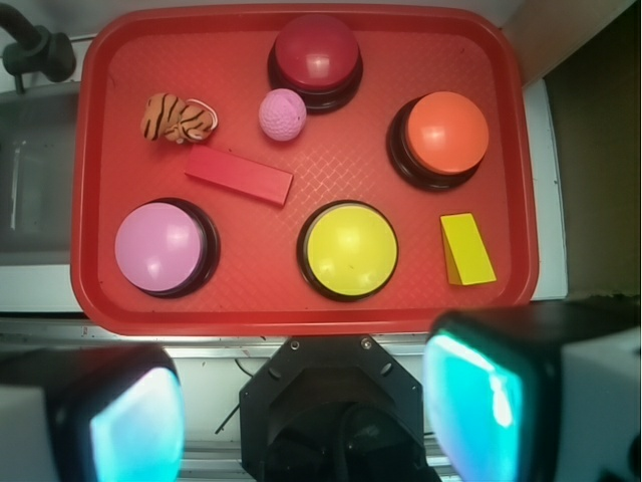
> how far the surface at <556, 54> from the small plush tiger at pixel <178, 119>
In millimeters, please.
330 mm
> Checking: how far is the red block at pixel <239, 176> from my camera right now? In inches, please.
11.4 in
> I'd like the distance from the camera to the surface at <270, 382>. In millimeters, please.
264 mm
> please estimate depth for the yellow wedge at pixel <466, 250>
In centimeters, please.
28.9 cm
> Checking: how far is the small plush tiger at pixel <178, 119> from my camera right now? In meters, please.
0.276 m
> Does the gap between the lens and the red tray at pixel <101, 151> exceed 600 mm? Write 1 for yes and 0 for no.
0
